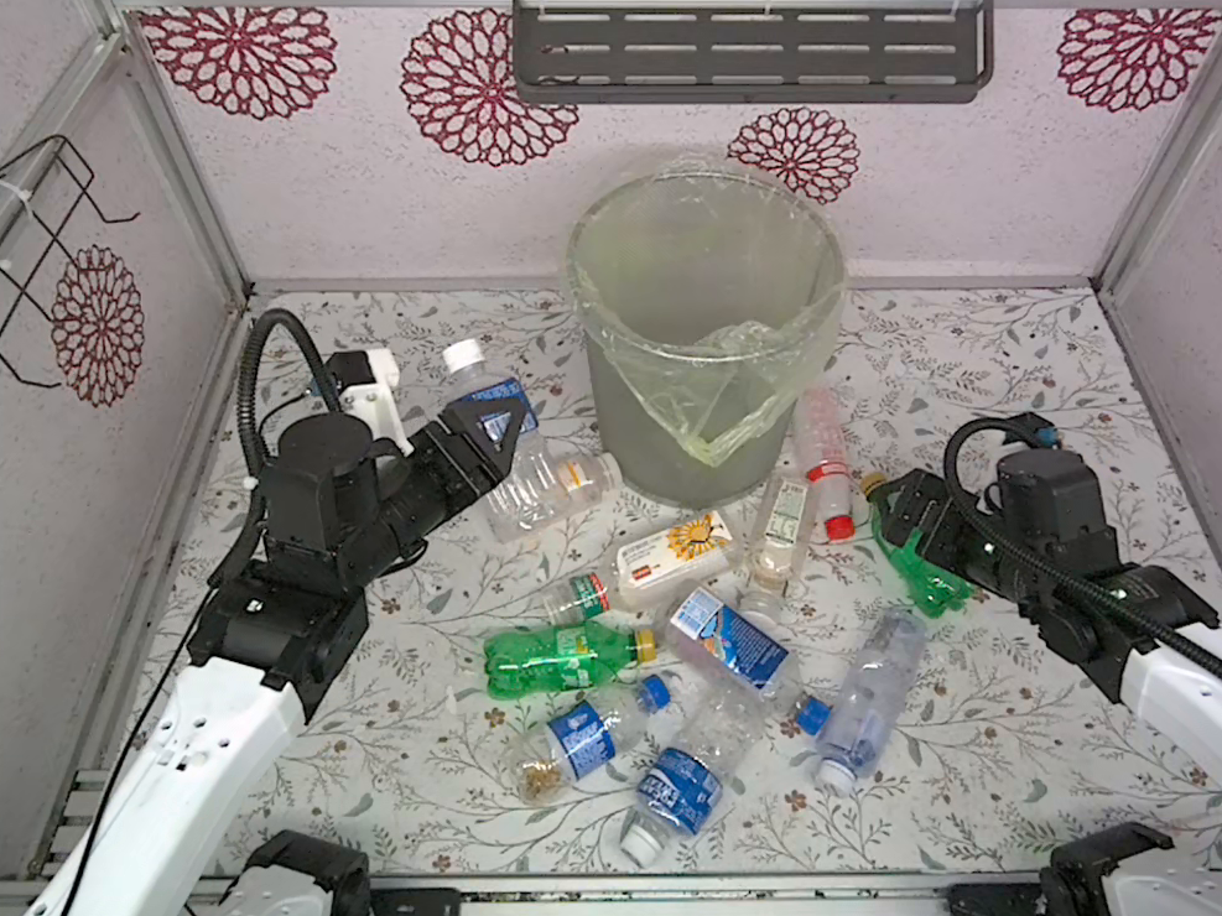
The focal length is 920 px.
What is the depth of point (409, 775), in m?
0.840
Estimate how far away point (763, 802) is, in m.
0.823
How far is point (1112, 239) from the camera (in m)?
1.230
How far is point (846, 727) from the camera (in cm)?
85.5
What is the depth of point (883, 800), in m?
0.829
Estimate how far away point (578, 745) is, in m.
0.805
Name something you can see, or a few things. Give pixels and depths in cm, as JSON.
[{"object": "white bottle red cap", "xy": [820, 430], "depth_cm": 102.0}, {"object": "pepsi bottle blue cap", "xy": [578, 740], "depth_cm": 80.5}, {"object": "translucent green bin liner", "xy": [686, 275], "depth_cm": 97.2}, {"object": "green soda bottle yellow cap", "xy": [581, 654], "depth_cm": 85.6}, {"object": "grey mesh waste bin", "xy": [707, 321], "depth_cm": 80.9}]
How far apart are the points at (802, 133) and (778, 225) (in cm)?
23.7
